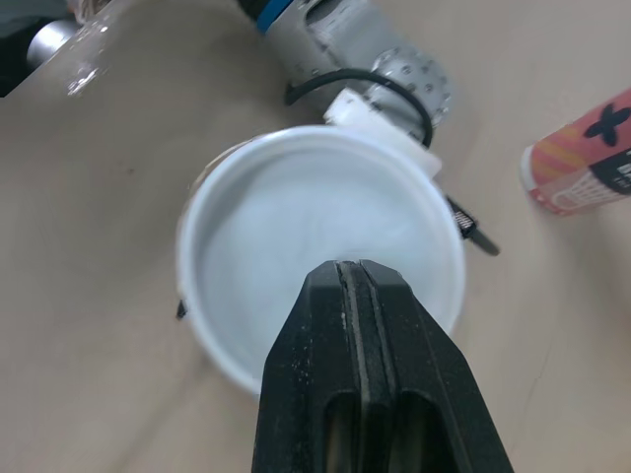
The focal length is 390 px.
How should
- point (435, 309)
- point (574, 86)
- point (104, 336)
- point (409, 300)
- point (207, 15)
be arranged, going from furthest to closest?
point (574, 86), point (207, 15), point (104, 336), point (435, 309), point (409, 300)

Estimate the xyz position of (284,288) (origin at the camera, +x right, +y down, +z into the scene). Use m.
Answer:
(-0.008, 0.013, 0.099)

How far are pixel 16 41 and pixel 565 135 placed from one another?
347 millimetres

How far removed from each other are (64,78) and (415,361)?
252mm

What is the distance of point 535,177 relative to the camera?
0.288 m

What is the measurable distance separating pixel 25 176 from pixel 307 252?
186mm

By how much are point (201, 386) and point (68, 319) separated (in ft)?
0.248

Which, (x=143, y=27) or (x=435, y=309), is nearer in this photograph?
(x=435, y=309)

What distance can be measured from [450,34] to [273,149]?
28.0 cm

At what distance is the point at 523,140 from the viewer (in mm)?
307

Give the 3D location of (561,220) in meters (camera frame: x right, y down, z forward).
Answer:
(0.191, -0.014, 0.302)

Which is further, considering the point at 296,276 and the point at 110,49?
the point at 110,49

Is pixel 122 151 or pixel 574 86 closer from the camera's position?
pixel 122 151

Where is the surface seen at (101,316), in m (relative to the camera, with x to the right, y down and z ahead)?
(-0.112, 0.040, 0.199)

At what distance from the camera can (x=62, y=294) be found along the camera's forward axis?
196mm

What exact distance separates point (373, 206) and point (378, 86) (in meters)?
0.124

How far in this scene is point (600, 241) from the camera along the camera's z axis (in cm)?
30.8

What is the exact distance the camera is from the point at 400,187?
0.100m

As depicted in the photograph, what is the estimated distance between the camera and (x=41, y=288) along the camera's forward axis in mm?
194

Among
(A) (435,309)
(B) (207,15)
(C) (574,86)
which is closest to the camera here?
(A) (435,309)

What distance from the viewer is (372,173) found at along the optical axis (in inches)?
3.96

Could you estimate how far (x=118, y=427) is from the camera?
19.1 cm

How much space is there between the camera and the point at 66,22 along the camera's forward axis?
22.8 centimetres
